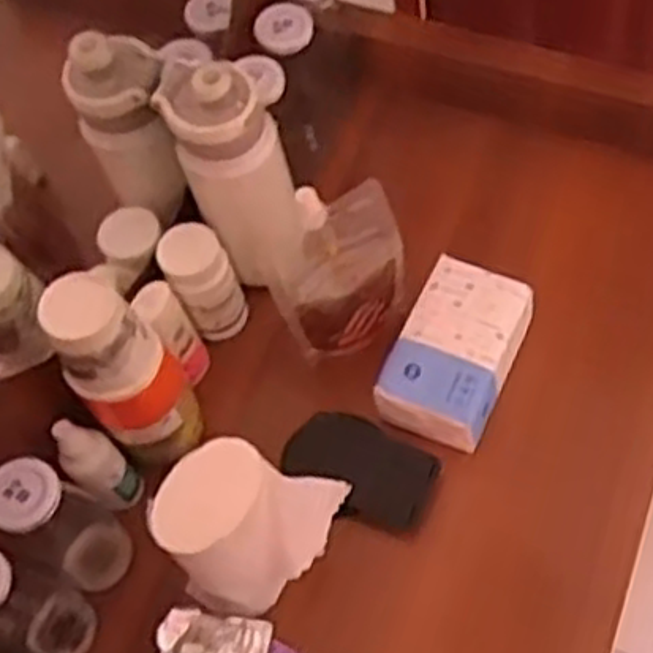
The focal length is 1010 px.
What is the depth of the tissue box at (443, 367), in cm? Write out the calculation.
Edge pixels: (490, 270), (417, 436)
Real span ≈ 15.6 cm
Apparent span = √((490 − 417)² + (436 − 270)²) = 181 px
Distance = focal length × real span ÷ apparent span = 1010 × 15.6 ÷ 181 = 87.0 cm
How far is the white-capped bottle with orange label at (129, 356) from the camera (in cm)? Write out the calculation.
Edge pixels: (49, 285), (188, 452)
Real span ≈ 16.2 cm
Apparent span = √((188 − 49)² + (452 − 285)²) = 217 px
Distance = focal length × real span ÷ apparent span = 1010 × 16.2 ÷ 217 = 75.4 cm
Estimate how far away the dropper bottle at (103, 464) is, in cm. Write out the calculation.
Edge pixels: (53, 423), (135, 505)
Real span ≈ 9.1 cm
Apparent span = √((135 − 53)² + (505 − 423)²) = 116 px
Distance = focal length × real span ÷ apparent span = 1010 × 9.1 ÷ 116 = 79.2 cm
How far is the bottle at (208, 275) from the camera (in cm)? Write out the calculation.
Edge pixels: (172, 226), (239, 333)
Real span ≈ 10.9 cm
Apparent span = √((239 − 172)² + (333 − 226)²) = 126 px
Distance = focal length × real span ÷ apparent span = 1010 × 10.9 ÷ 126 = 87.4 cm
